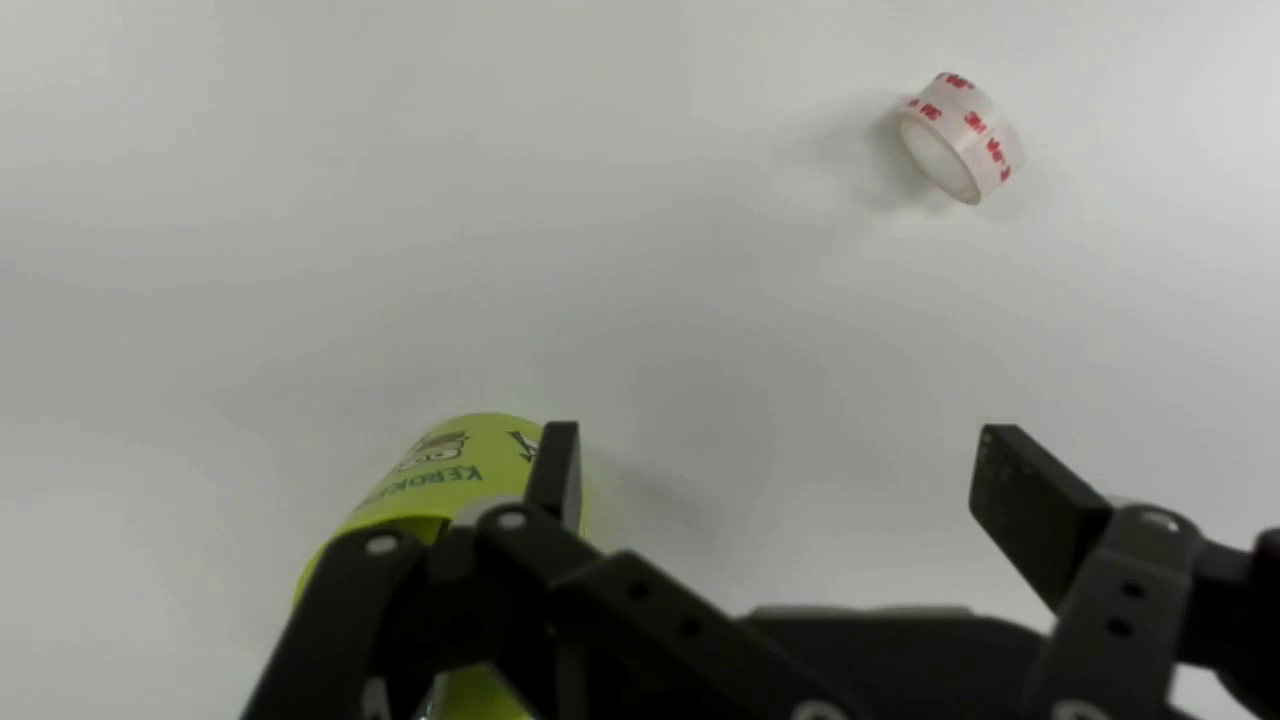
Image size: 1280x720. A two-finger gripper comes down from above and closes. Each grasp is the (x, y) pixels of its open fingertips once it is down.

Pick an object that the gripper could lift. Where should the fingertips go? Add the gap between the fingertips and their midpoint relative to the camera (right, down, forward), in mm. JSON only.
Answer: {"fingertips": [[888, 179], [998, 93]], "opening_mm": 47, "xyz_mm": [109, -83, 268]}

